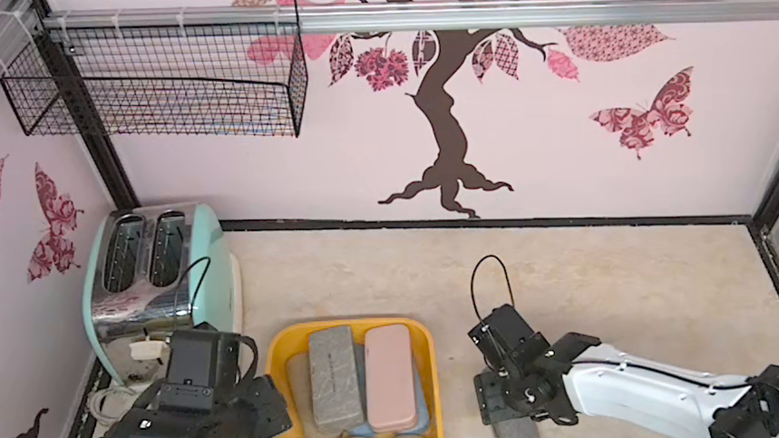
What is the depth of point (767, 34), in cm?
102.4
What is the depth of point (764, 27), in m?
1.00
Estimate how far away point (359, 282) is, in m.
1.15
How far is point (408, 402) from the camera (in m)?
0.92
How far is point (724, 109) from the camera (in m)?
1.13
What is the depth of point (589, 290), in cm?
114.4
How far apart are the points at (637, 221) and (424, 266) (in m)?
0.41
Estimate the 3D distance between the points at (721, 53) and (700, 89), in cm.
6.5
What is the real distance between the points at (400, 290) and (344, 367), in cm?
23.0
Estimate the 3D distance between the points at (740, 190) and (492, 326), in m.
0.77
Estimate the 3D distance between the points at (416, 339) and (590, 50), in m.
0.53
